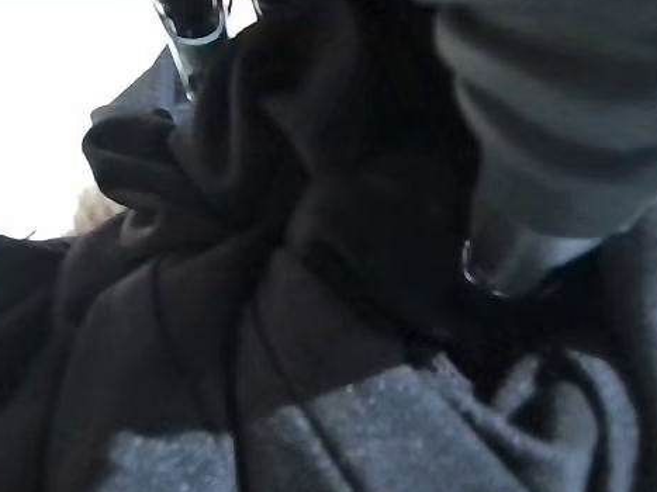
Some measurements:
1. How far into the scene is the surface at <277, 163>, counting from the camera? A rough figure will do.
0.09 m
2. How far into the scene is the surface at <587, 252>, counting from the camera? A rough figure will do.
0.08 m
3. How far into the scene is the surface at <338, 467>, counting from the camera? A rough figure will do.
0.07 m
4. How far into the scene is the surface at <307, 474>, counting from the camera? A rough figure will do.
0.07 m
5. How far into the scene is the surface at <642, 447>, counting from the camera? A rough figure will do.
0.08 m
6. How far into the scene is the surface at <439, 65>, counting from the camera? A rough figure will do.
0.07 m
